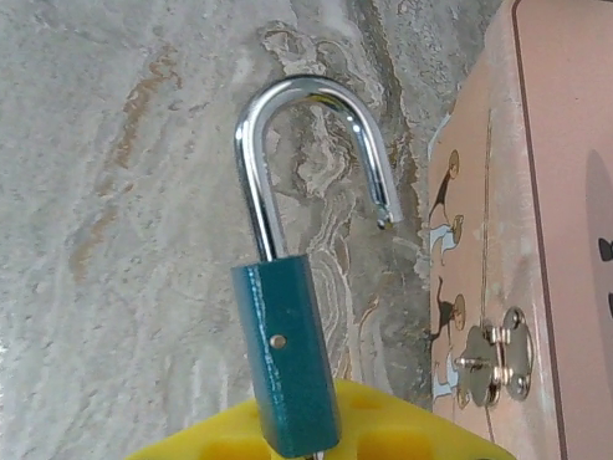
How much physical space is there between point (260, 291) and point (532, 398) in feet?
0.26

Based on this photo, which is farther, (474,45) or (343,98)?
(474,45)

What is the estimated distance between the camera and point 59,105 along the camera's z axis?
221 mm

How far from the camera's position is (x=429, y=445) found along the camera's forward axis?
6.8 cm

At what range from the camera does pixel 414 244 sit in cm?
21.1

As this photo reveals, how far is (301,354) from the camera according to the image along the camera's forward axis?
67mm

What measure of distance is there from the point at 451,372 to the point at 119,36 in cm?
21.6

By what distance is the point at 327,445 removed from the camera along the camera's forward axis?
66 mm

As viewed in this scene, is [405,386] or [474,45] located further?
[474,45]

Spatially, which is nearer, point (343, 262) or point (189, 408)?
point (189, 408)

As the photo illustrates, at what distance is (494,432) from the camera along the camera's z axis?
0.13 metres

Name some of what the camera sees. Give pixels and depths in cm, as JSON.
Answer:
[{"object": "padlock", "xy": [286, 353], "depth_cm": 6.7}]

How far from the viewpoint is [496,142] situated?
144 mm

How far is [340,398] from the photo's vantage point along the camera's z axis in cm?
8.4

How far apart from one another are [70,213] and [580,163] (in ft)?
0.61

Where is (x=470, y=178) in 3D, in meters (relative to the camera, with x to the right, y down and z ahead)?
(0.056, -0.018, 0.165)

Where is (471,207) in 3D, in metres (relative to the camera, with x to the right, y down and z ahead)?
(0.055, -0.008, 0.161)

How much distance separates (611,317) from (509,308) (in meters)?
0.02
